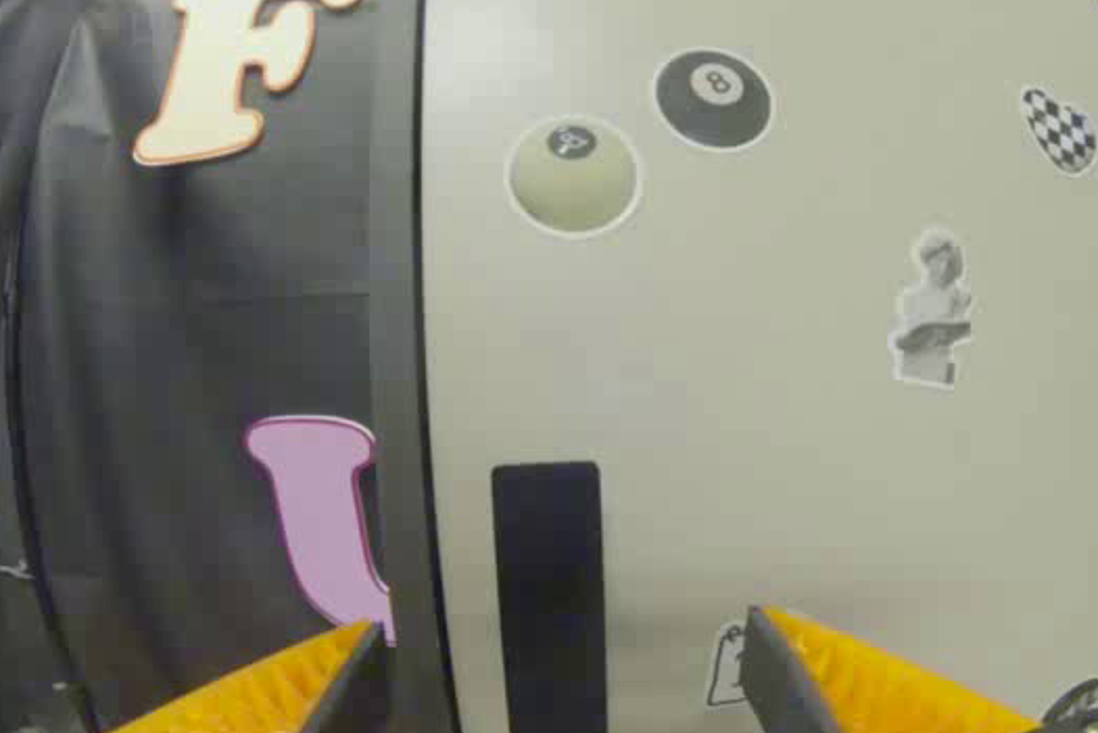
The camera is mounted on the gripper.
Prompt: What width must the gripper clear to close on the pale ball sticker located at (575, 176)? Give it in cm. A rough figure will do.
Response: Around 3 cm.

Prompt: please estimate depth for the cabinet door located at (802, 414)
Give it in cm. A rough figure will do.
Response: Around 17 cm.

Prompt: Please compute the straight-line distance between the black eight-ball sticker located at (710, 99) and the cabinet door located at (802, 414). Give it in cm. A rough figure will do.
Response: Around 10 cm.

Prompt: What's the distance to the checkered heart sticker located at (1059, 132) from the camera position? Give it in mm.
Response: Around 187 mm.

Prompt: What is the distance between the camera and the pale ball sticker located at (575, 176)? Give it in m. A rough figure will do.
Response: Around 0.18 m.

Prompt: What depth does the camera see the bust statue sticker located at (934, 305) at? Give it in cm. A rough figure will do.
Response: Around 18 cm.

